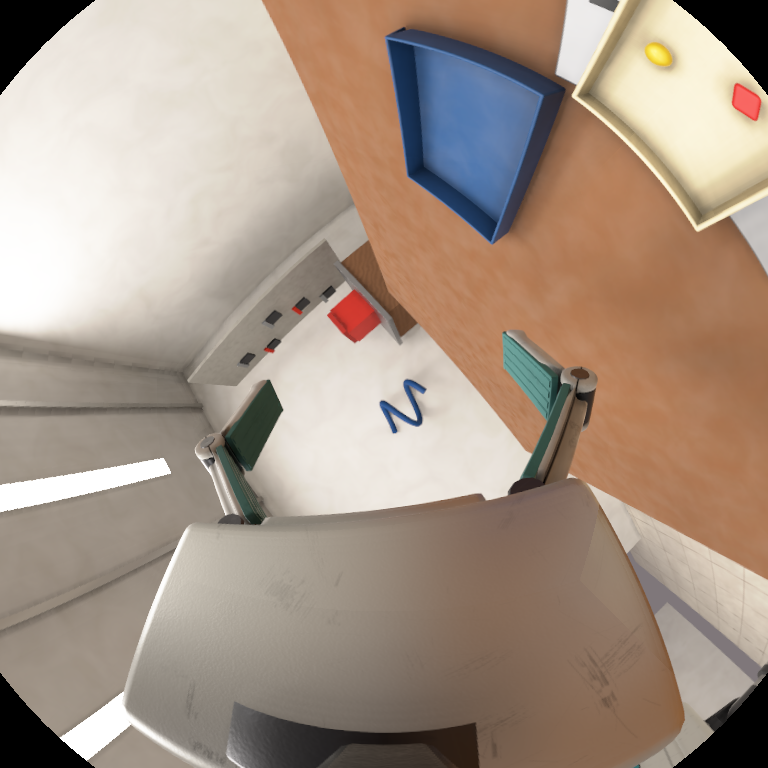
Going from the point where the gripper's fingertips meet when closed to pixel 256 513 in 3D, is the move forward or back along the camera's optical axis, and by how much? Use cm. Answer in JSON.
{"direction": "back", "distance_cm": 9.0}

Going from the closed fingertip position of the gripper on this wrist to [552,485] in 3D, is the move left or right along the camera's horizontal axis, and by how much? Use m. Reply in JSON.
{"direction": "right", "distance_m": 0.032}

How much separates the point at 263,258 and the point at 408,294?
8.649ft

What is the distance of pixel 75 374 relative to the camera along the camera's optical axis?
5.172 feet

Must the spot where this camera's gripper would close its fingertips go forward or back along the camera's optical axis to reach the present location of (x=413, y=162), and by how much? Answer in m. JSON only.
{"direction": "forward", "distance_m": 0.080}

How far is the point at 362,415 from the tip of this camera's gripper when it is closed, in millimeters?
2737

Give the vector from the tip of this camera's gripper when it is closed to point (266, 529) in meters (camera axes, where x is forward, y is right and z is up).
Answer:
(-0.119, -0.026, -0.039)

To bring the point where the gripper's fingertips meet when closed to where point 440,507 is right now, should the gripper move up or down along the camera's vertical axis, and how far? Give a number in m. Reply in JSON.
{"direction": "down", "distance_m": 0.033}

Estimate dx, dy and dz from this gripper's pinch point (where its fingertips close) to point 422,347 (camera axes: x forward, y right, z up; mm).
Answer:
(2657, 379, 354)

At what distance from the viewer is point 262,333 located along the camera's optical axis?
2.491 meters

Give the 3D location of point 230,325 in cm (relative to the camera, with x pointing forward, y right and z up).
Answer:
(318.5, -189.6, 72.3)

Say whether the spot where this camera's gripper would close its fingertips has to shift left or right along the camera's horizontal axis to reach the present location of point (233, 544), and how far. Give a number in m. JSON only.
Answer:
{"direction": "left", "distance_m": 0.034}

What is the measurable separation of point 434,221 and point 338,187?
302.5cm

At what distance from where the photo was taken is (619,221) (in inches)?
5.01

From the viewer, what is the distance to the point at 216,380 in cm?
250.3

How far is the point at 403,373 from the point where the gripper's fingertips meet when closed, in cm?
268.0

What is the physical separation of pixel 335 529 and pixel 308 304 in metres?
2.726

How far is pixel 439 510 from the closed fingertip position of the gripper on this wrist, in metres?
0.125

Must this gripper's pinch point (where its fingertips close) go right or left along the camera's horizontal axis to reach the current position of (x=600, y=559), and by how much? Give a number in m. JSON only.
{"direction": "right", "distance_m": 0.034}

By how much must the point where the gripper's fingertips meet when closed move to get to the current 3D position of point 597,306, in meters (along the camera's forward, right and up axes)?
(0.041, 0.199, 0.065)
